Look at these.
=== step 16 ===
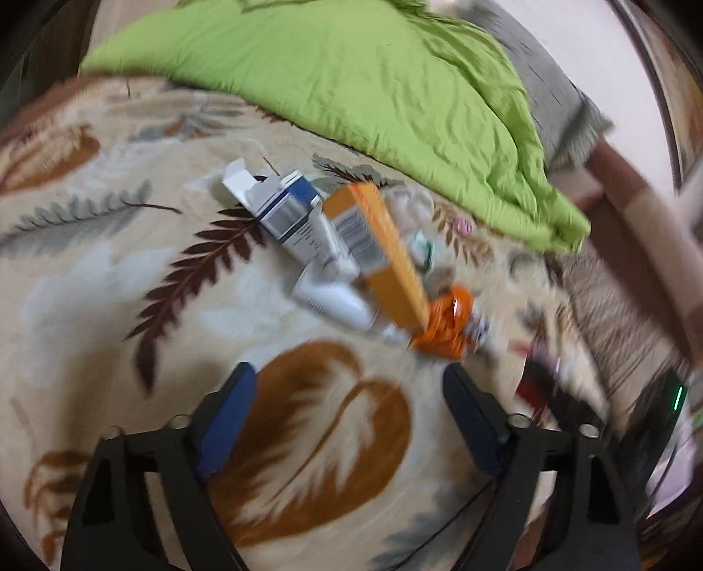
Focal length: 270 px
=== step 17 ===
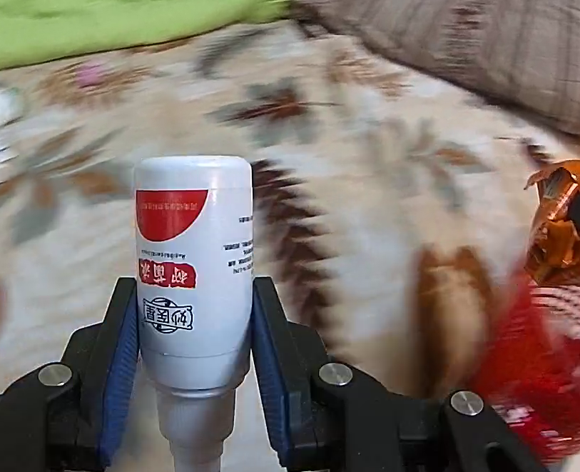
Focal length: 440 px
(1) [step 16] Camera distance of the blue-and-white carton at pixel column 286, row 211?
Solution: 18.8 cm.
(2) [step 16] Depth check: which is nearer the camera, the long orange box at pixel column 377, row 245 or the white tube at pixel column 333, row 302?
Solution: The long orange box.
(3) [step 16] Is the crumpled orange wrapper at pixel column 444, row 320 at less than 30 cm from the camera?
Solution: Yes.
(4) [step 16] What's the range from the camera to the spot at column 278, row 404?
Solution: 14.3 cm.
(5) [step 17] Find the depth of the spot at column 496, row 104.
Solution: 56.5 cm.
